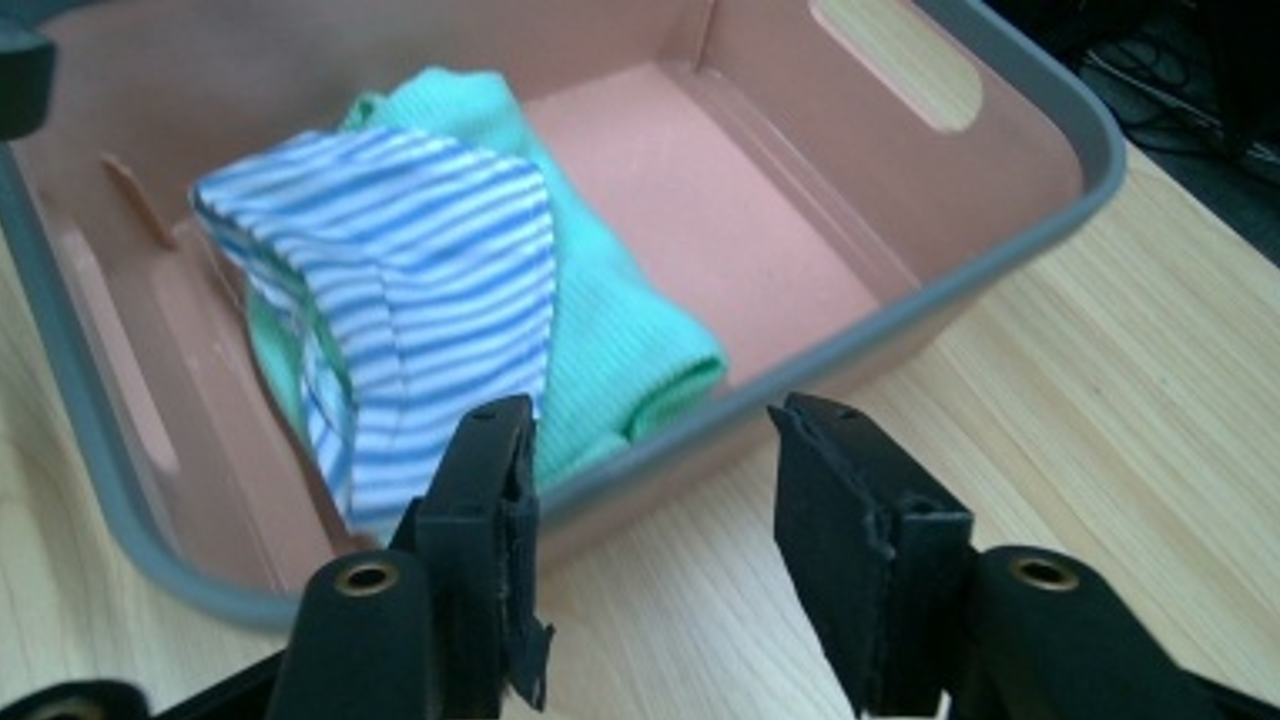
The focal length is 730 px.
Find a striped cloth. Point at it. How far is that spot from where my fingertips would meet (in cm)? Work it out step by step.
Where the fingertips would meet: pixel (652, 443), depth ≈ 11.2 cm
Striped cloth: pixel (380, 226), depth ≈ 22.4 cm
Forward = object depth - fingertip depth = 22.4 - 11.2 = 11.2 cm
Right of the fingertips ≈ -7.5 cm
Down from the fingertips ≈ -6.0 cm
Distance = √(forward² + right² + down²) = √(11.2² + (-7.5)² + (-6.0)²) = 14.8 cm
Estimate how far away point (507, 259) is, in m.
0.228
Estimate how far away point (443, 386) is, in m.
0.208
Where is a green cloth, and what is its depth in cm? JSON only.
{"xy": [638, 363], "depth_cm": 21.3}
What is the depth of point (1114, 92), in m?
1.498
